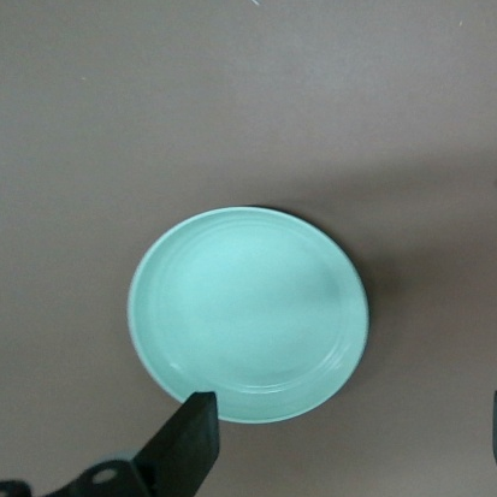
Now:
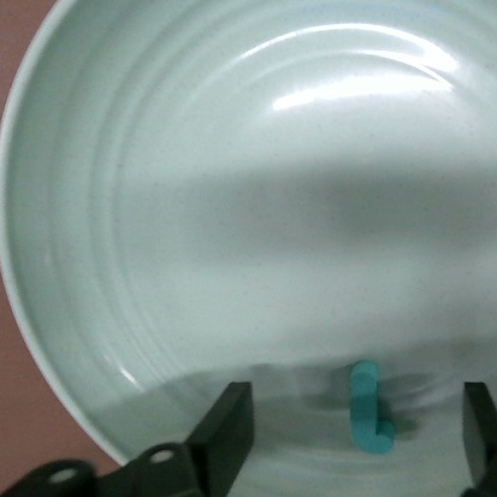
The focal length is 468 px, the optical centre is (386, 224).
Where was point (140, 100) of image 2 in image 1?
[176, 265]
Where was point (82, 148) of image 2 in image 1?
[156, 283]
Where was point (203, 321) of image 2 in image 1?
[200, 341]
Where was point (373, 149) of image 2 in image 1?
[261, 278]
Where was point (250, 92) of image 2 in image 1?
[216, 260]
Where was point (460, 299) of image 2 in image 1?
[297, 329]
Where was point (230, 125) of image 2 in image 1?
[209, 271]
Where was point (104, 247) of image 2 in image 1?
[162, 316]
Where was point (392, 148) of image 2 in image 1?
[268, 277]
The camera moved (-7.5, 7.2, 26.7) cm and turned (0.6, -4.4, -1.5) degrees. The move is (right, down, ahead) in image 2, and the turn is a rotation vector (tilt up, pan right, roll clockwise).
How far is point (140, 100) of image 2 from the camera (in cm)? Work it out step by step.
In image 1: (176, 265)
Lens distortion: small
With the camera's turn undone = (176, 265) rotated by (-0.6, 4.4, 1.5) degrees = (217, 264)
Disparity in y = 264 - 100 = 164 px
Pixels from centre = 264 - 224 = 40 px
Depth = (focal length * move down - pixels from centre * move ahead) / disparity = (468 * 7.2 - 40 * 26.7) / 164 = (3369.6 - 1068) / 164 = 2301.6 / 164 = 14.0 cm
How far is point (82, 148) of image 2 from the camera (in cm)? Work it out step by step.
In image 1: (156, 283)
Lens distortion: small
With the camera's turn undone = (156, 283) rotated by (-0.6, 4.4, 1.5) degrees = (197, 281)
Disparity in y = 281 - 148 = 133 px
Pixels from centre = 281 - 224 = 57 px
Depth = (focal length * move down - pixels from centre * move ahead) / disparity = (468 * 7.2 - 57 * 26.7) / 133 = (3369.6 - 1521.9) / 133 = 1847.7 / 133 = 13.9 cm
